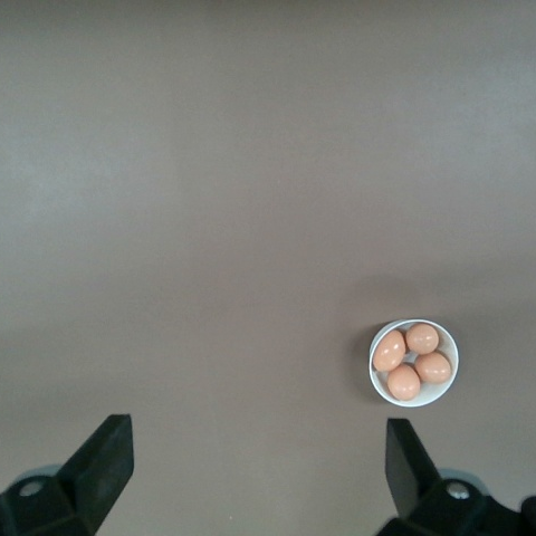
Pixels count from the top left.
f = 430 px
Is a finger opening of 9 centimeters wide enough for the egg near <390, 352>? Answer yes or no. Answer: Yes
Identify the direction, left or right, in which the egg near <390, 352> must move to be horizontally centred in the picture. Answer: Left
The spot occupied by the egg near <390, 352> is where the bowl near <431, 391> needs to end up; what move in the camera's left/right, up/down and forward/back directions gets it there? Measure in centimeters. Answer: Left: 5.9 centimeters, up: 5.6 centimeters and back: 1.7 centimeters
